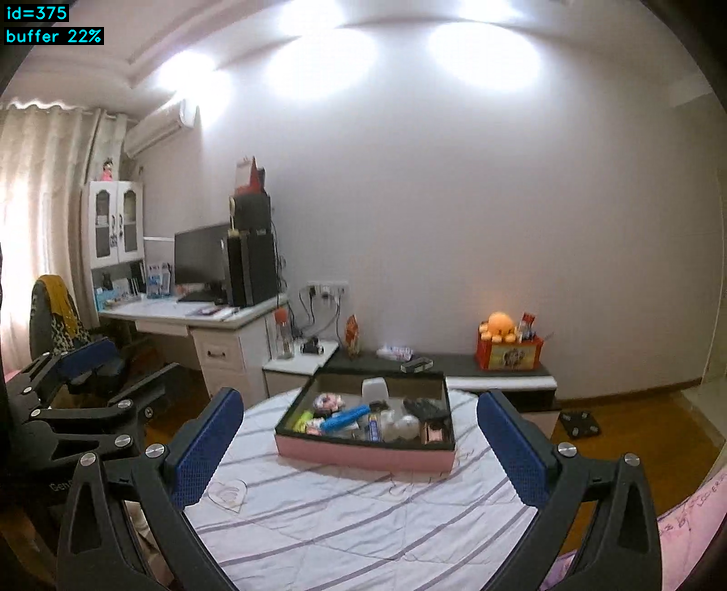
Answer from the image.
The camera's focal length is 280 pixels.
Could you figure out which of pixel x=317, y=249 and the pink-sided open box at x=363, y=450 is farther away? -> Pixel x=317, y=249 is more distant.
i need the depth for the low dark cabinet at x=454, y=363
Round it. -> Its depth is about 5 feet.
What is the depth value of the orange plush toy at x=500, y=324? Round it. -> It's 4 feet away.
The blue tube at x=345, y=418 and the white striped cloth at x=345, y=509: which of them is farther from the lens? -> Probably the blue tube.
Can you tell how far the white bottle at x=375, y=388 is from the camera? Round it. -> Somewhere near 2 feet.
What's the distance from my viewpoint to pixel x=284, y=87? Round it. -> That's 4 feet.
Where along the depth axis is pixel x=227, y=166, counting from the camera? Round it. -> Its depth is about 5 feet.
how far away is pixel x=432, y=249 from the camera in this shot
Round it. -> Roughly 5 feet from the viewpoint.
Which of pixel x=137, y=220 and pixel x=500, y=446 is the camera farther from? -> Pixel x=137, y=220 is further away.
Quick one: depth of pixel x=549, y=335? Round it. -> About 4 feet from the camera.
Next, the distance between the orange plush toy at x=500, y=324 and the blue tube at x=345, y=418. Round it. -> Close to 3 feet.
